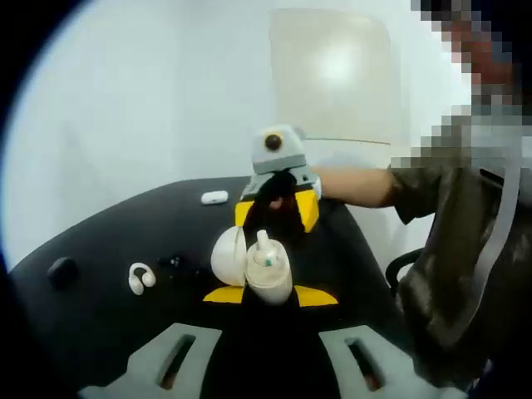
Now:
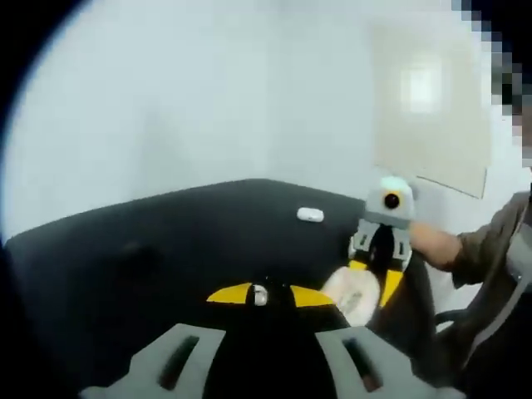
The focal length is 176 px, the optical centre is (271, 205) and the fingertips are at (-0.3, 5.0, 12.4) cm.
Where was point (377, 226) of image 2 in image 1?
[271, 175]
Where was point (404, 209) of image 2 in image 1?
[289, 146]
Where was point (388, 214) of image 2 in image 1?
[275, 157]
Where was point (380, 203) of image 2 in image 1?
[263, 149]
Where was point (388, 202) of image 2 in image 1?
[270, 144]
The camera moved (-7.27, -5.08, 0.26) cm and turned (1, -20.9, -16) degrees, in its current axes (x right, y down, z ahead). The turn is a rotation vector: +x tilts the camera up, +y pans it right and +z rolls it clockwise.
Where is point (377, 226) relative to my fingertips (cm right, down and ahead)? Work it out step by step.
In image 1: (271, 175)
Lens distortion: too large to triangulate
Depth ≈ 22.5 cm
Right of the camera ≈ 15.6 cm
Down from the camera ≈ 3.1 cm
Offset = (right, down, depth) − fingertips = (15.6, 3.1, 22.5) − (-0.3, 5.0, 12.4) = (15.9, -1.9, 10.1) cm
Is that point where the fingertips would close? no
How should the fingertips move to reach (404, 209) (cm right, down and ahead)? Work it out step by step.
In image 1: (289, 146)
Lens distortion: too large to triangulate
Depth ≈ 19.1 cm
Right of the camera ≈ 18.1 cm
Down from the camera ≈ 0.6 cm
Offset = (right, down, depth) − fingertips = (18.1, 0.6, 19.1) − (-0.3, 5.0, 12.4) = (18.4, -4.4, 6.7) cm
Is that point where the fingertips would close? no
